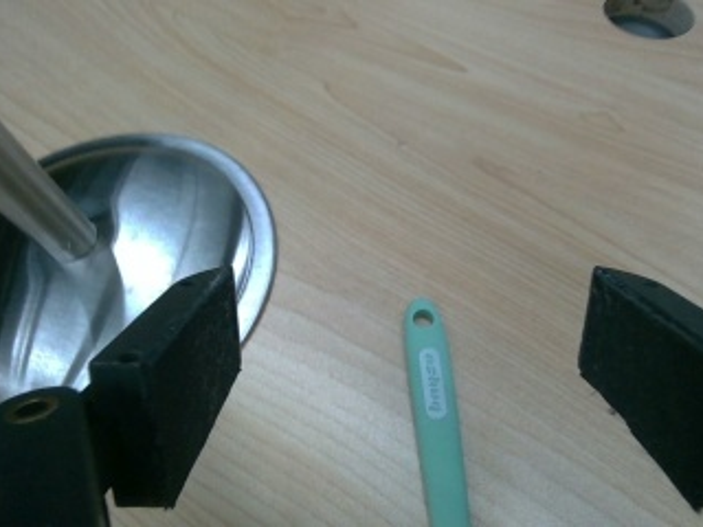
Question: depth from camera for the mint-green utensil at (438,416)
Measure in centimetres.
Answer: Around 15.6 centimetres.

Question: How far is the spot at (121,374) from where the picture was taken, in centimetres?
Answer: Somewhere near 6.5 centimetres.

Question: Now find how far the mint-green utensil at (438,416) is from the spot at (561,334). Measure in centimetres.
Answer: ~5.8 centimetres

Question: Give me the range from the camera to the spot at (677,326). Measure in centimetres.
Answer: About 7.2 centimetres from the camera.

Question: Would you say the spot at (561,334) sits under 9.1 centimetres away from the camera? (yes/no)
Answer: No.

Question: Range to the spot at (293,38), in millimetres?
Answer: Close to 276 millimetres.

